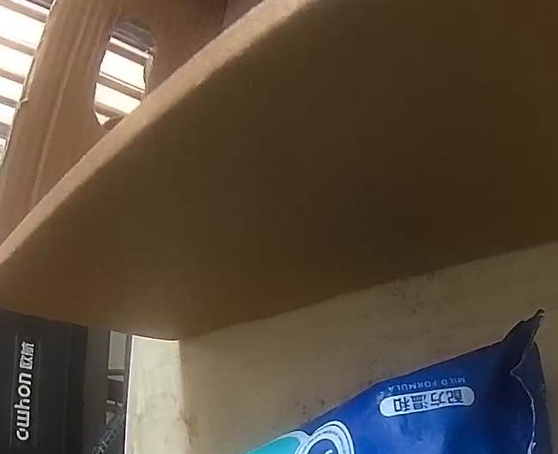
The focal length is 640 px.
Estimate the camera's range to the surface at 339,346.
0.232 meters
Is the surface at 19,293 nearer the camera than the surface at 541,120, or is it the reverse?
the surface at 541,120
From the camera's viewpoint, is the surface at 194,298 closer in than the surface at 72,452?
yep
